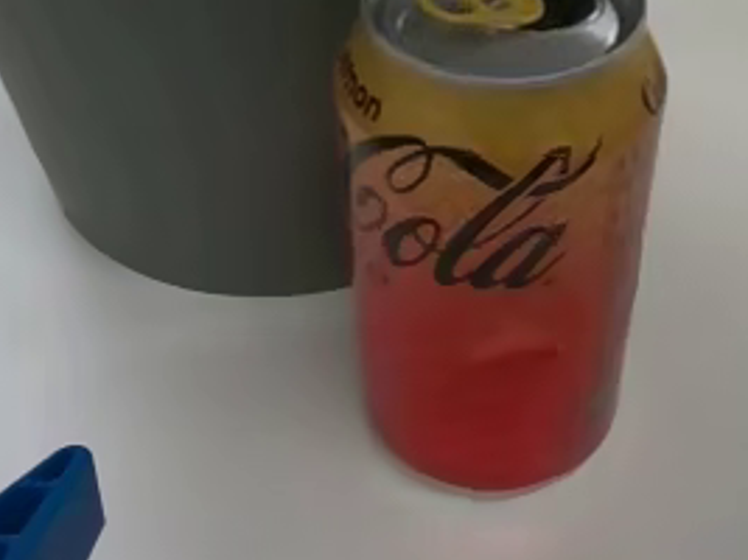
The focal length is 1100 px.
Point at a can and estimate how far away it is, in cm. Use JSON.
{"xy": [500, 135], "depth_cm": 19.2}
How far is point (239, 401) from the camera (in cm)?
28.2
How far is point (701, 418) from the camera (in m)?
0.284
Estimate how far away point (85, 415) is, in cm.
27.7
